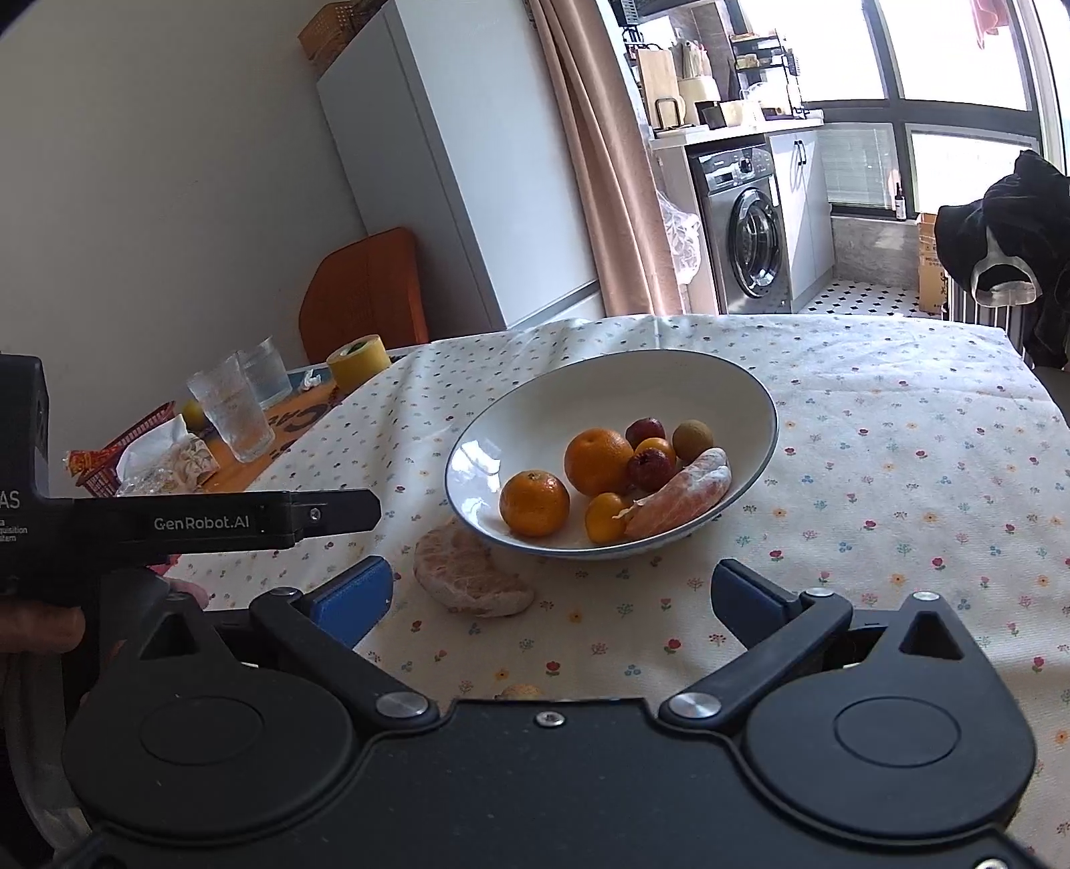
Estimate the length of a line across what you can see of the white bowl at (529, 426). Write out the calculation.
Actual size ≈ 19.6 cm
Edge pixels: (450, 501), (775, 411)
Size in pixels = sqrt((775 - 450)^2 + (501 - 411)^2) = 337 px
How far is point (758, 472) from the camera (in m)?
0.229
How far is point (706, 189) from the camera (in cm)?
144.1
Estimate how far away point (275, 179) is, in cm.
111.2
